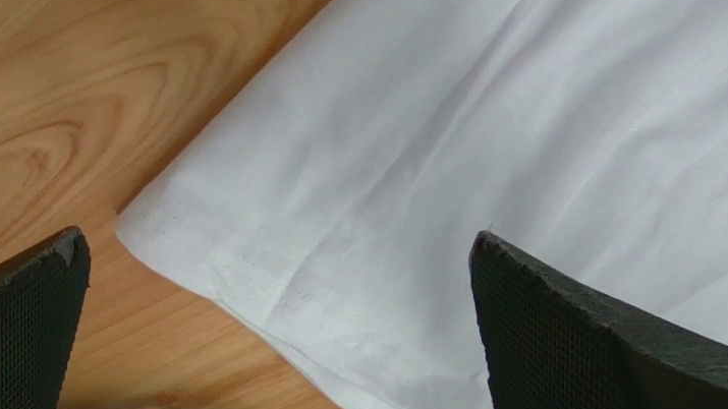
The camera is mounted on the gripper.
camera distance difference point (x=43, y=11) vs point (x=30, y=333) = 8 cm
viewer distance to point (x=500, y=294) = 13 cm
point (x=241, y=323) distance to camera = 26 cm
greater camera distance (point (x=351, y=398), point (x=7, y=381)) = Point (x=351, y=398)
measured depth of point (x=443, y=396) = 29 cm
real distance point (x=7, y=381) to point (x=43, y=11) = 13 cm
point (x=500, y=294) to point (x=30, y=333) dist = 9 cm
